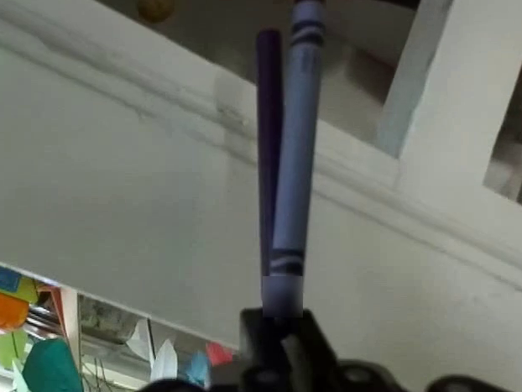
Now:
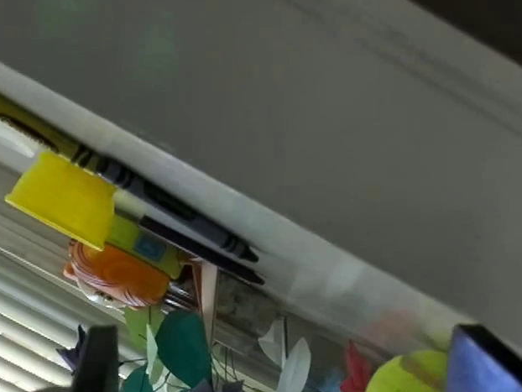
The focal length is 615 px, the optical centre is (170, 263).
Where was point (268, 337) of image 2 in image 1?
[134, 337]
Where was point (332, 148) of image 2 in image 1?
[179, 243]
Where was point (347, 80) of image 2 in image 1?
[185, 174]
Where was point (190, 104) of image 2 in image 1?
[33, 218]
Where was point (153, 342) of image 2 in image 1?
[21, 376]
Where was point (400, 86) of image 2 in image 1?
[235, 174]
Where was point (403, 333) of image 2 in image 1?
hidden
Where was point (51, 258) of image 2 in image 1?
out of view
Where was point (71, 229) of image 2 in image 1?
out of view
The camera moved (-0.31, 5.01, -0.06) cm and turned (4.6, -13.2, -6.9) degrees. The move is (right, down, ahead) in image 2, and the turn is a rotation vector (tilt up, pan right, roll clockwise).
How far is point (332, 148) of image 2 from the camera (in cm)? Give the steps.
Match in image 1: (179, 243)
Lens distortion: small
Corrected for the turn = (179, 243) rotated by (-4.6, 13.2, 6.9) degrees = (323, 303)
Parallax in y = 303 − 148 = 155 px
Pixels from centre = 303 − 263 = 40 px
Depth = (focal length × move down − pixels from centre × move ahead) ÷ parallax = (615 × 5.01 − 40 × (-0.06)) ÷ 155 = (3081.15 − (-2.4)) ÷ 155 = 3083.55 ÷ 155 = 19.9 cm
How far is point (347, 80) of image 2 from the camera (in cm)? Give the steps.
Match in image 1: (185, 174)
Lens distortion: small
Corrected for the turn = (185, 174) rotated by (-4.6, 13.2, 6.9) degrees = (337, 233)
Parallax in y = 233 − 80 = 153 px
Pixels from centre = 233 − 263 = -30 px
Depth = (focal length × move down − pixels from centre × move ahead) ÷ parallax = (615 × 5.01 − (-30) × (-0.06)) ÷ 153 = (3081.15 − 1.8) ÷ 153 = 3079.35 ÷ 153 = 20.1 cm
